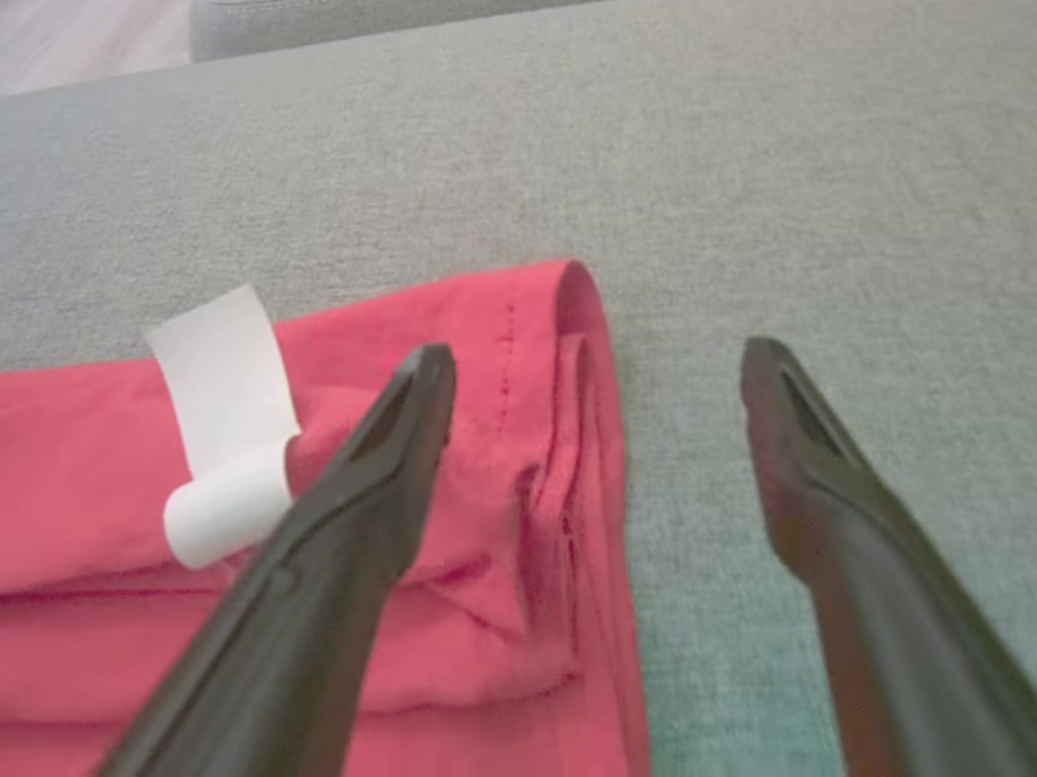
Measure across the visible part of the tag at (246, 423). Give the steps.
Real size ≈ 2.5 cm
Edges: (180, 430), (296, 418)
Size in pixels = sqrt((296 - 180)^2 + (430 - 418)^2) = 117 px
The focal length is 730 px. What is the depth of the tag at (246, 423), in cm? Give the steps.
Distance = focal length * real size / size in pixels = 730 * 2.5 / 117 = 15.6 cm
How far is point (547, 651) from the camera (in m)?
0.129
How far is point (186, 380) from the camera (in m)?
0.147
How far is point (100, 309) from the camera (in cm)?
22.1
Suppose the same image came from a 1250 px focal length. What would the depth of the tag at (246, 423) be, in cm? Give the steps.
Distance = focal length * real size / size in pixels = 1250 * 2.5 / 117 = 26.7 cm
